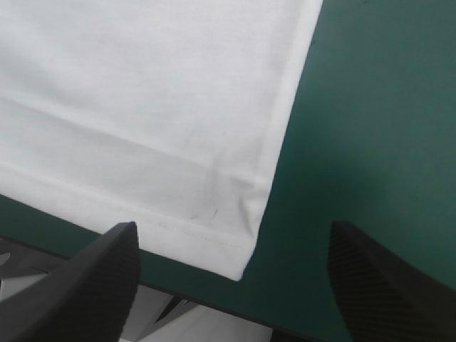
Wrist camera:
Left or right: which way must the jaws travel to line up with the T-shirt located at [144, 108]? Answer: left
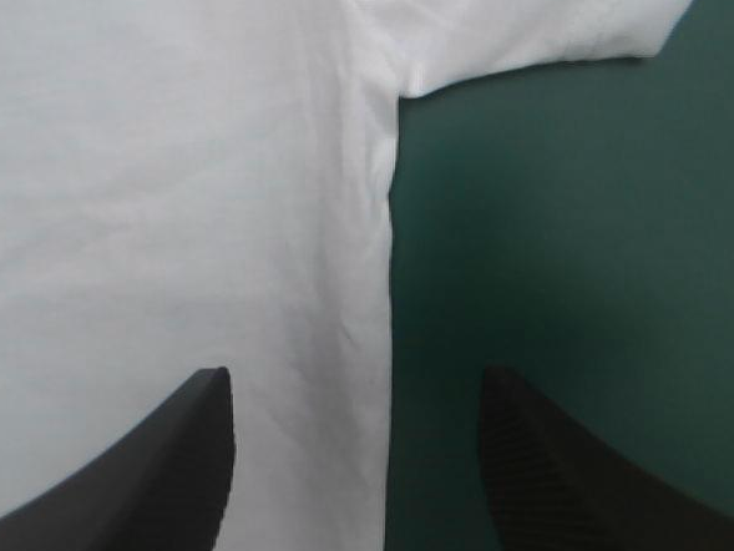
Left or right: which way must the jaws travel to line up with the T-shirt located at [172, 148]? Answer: left
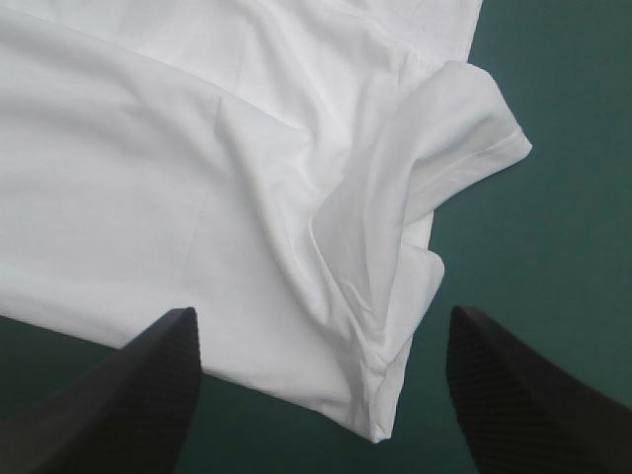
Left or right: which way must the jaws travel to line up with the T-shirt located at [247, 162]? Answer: left
